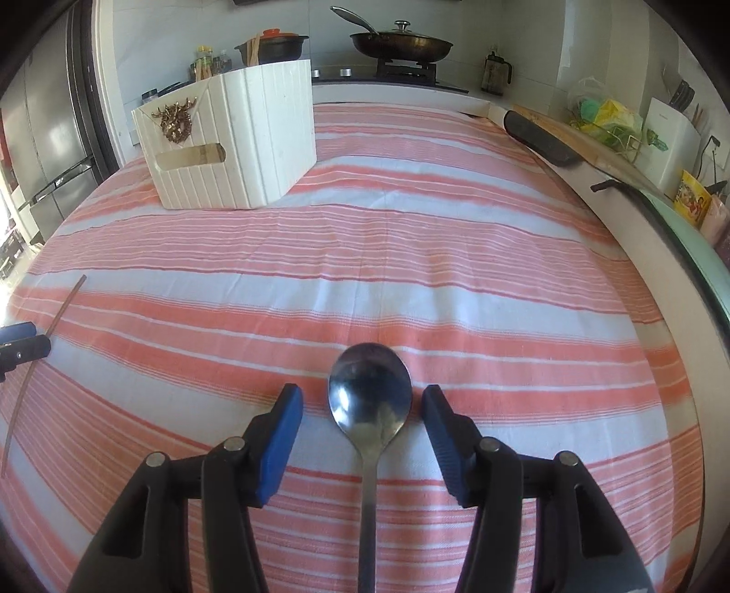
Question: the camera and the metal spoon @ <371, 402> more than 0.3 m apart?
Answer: no

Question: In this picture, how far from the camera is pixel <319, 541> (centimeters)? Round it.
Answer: 8 cm

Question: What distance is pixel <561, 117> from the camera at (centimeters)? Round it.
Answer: 49 cm

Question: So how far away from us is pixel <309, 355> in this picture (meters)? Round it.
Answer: 0.14 m

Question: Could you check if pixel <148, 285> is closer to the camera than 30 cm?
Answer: yes

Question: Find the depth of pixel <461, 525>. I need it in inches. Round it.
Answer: 3 in

